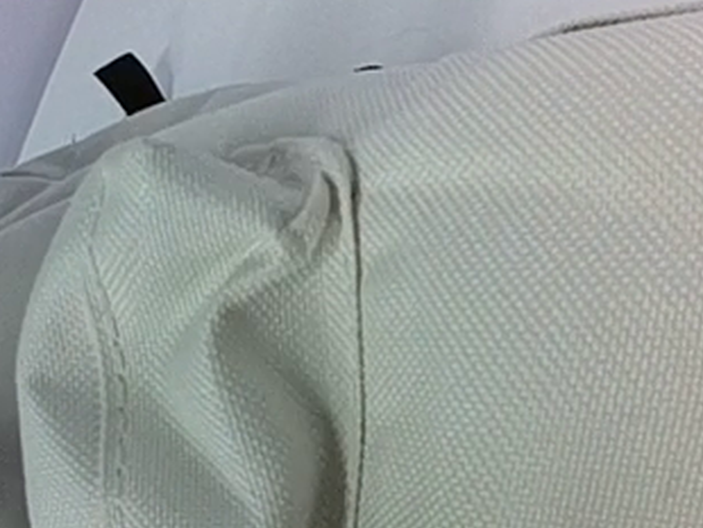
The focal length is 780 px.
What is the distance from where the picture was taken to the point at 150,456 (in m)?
0.095

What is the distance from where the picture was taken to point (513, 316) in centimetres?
8.8

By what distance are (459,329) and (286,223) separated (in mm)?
26

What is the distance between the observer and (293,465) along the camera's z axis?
90mm

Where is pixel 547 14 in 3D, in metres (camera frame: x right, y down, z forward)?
(0.075, -0.096, 0.284)

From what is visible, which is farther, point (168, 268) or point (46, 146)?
point (46, 146)

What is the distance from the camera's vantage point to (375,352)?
0.099 meters

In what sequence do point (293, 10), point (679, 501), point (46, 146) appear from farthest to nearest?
point (46, 146)
point (293, 10)
point (679, 501)

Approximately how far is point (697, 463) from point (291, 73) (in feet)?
1.078

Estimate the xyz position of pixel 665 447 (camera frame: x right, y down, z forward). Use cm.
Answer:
(3.2, 1.8, 7.4)

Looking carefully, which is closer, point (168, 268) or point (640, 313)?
point (640, 313)

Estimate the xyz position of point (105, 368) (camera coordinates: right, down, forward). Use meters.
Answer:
(-0.034, 0.014, 0.103)

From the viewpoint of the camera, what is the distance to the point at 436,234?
3.83 inches

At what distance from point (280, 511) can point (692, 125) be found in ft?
0.209

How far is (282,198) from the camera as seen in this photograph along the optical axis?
4.11 inches

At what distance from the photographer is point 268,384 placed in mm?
95

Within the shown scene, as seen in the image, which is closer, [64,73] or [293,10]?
[293,10]

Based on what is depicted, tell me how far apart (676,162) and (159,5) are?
474 millimetres

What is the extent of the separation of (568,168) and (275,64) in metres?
0.316

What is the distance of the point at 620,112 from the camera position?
8.6 centimetres

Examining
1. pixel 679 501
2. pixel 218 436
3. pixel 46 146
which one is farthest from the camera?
pixel 46 146

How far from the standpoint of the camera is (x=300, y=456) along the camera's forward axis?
0.091 metres
